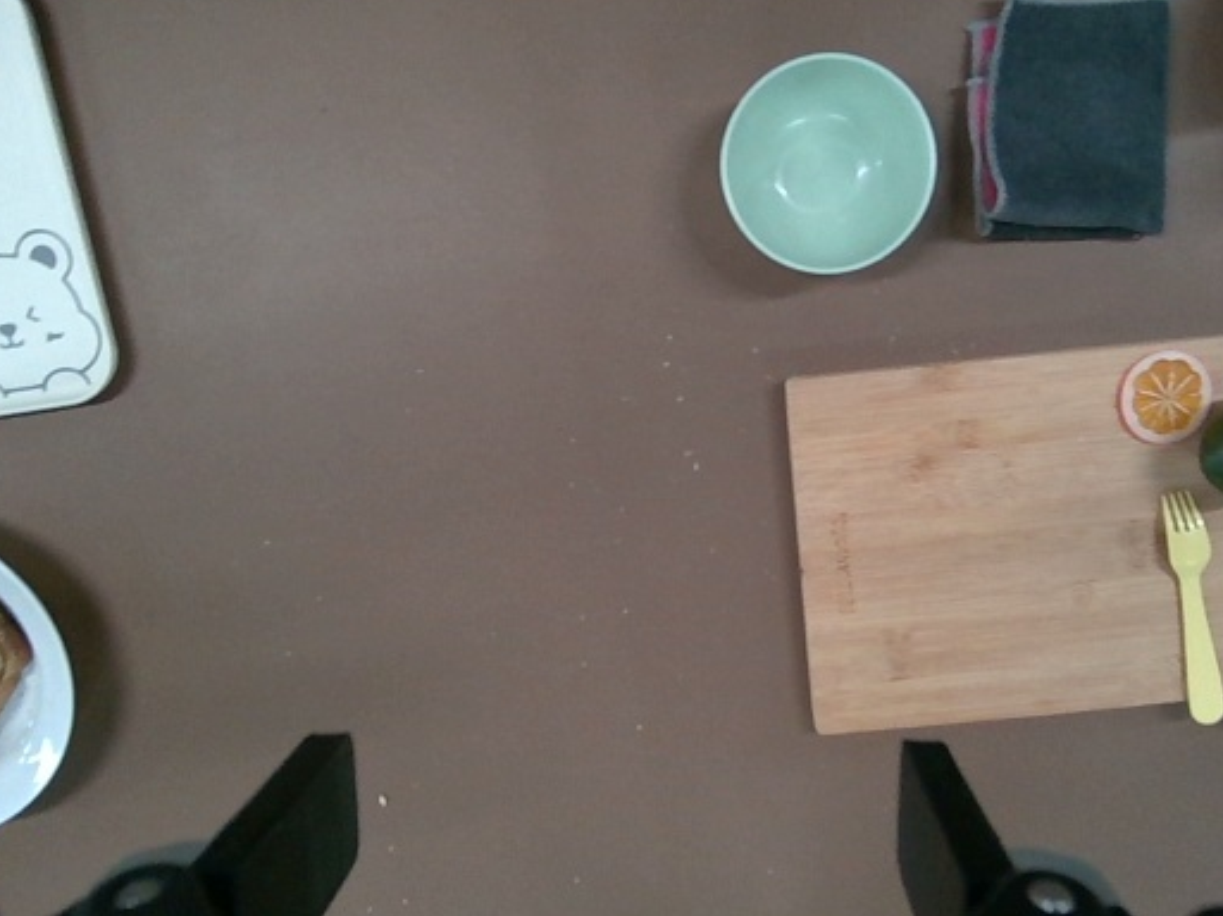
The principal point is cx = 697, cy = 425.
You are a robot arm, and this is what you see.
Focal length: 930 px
Using a camera-centered coordinate system with x right, y down, z forward, where is the slice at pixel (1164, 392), in centimetres?
(28.9, -2.1, 56.8)
